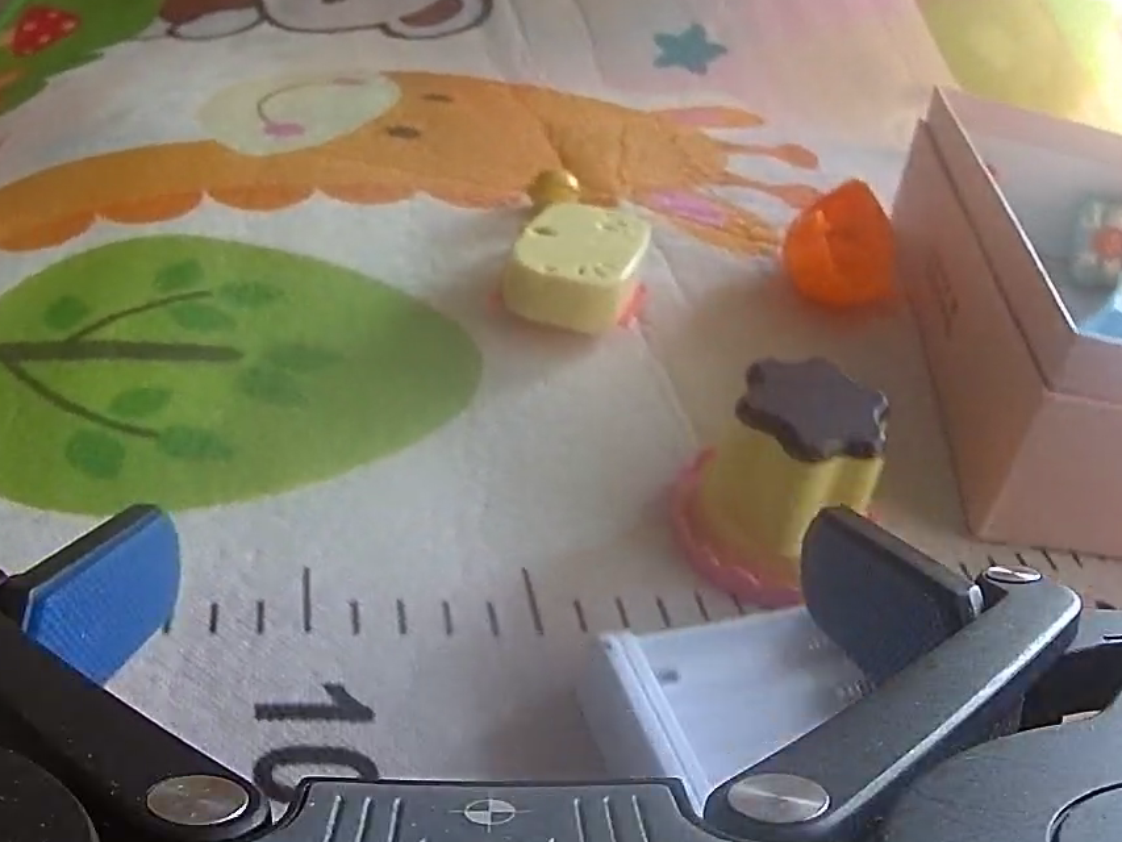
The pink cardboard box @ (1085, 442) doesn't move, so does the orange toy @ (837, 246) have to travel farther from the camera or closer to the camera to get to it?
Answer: closer
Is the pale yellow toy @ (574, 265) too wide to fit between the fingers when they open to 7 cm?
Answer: No
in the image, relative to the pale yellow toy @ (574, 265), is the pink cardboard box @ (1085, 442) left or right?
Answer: right
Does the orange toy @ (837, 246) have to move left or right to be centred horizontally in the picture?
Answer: left
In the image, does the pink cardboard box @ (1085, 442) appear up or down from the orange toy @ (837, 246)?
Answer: down
